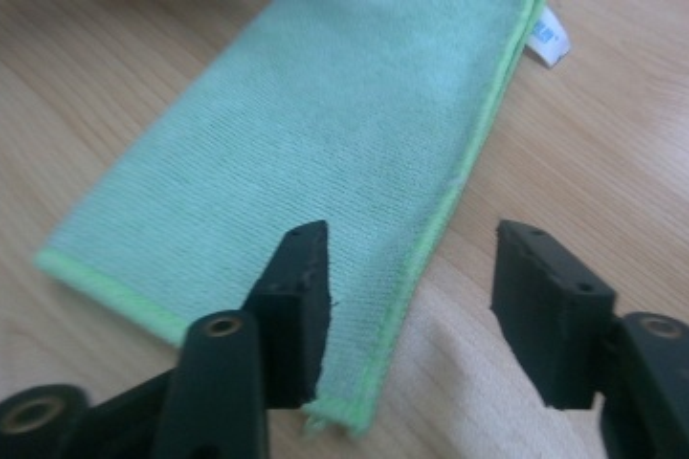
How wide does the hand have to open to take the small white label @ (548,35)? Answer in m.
0.022 m
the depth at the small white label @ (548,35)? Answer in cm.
20.8 cm
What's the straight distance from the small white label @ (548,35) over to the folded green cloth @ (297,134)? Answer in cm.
13.6 cm
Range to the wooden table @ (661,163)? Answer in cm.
17.7 cm
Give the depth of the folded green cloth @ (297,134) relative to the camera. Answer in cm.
17.9 cm
